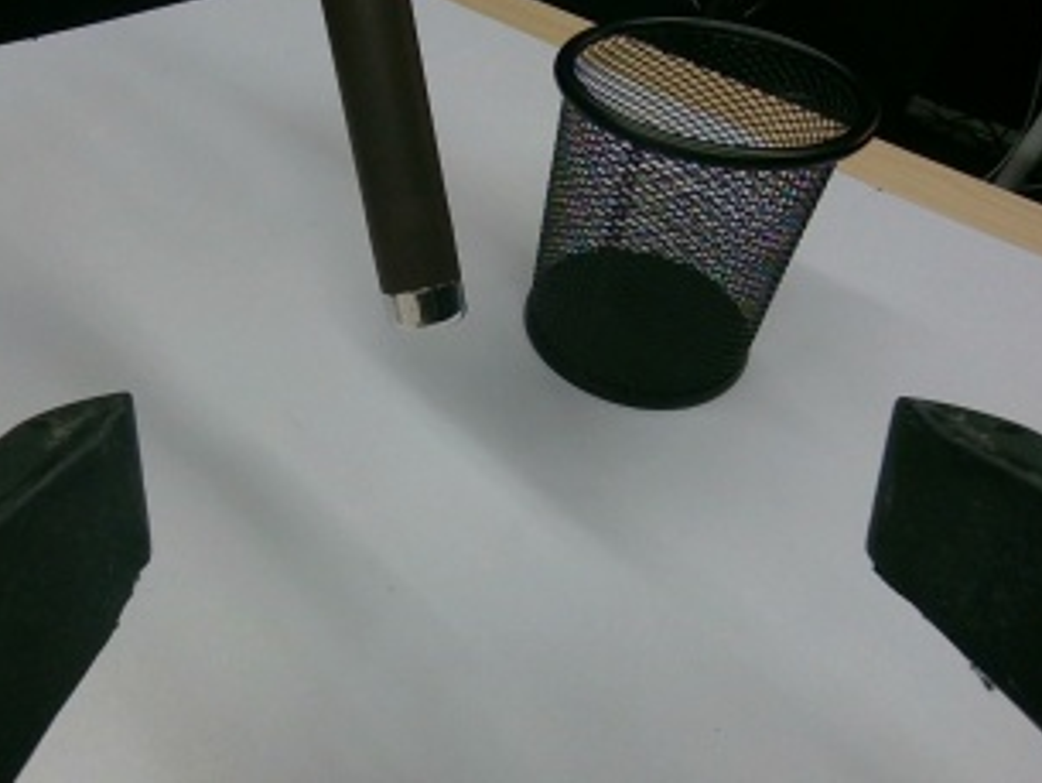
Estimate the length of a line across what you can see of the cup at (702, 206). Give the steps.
True size: about 12.3 cm
Endpoints: (679, 404), (724, 27)
Apparent size = sqrt((724 - 679)^2 + (404 - 27)^2) = 380 px
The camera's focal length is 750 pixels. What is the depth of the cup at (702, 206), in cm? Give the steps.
Distance = focal length * true size / apparent size = 750 * 12.3 / 380 = 24.3 cm
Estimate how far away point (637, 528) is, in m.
0.219
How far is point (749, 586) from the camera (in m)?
0.207
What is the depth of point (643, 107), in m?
0.248
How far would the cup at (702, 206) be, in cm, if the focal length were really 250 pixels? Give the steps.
Distance = focal length * true size / apparent size = 250 * 12.3 / 380 = 8.1 cm
